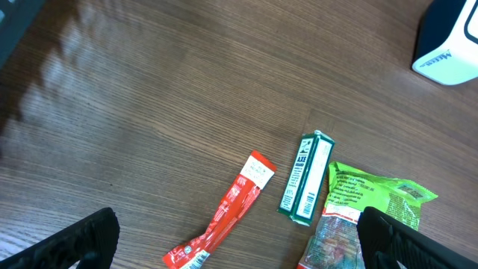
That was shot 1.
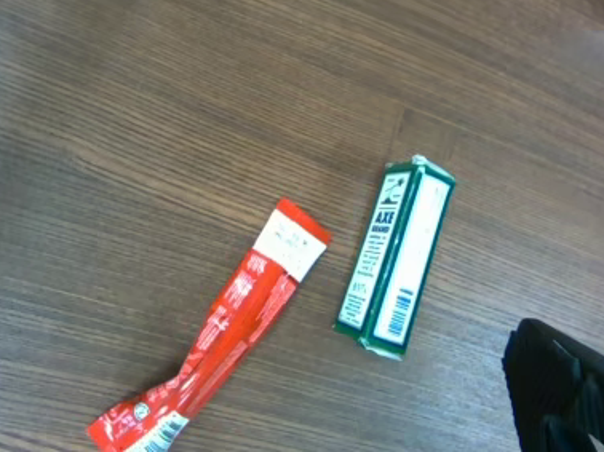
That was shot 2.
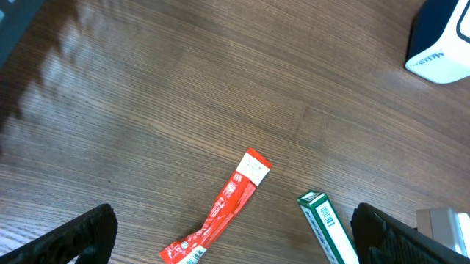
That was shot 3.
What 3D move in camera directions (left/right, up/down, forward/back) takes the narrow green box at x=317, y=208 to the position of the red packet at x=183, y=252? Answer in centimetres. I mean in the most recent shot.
13.9 centimetres left, 3.9 centimetres down, 1.6 centimetres back
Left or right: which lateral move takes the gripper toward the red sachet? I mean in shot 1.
left
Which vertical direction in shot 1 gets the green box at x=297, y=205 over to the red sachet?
down
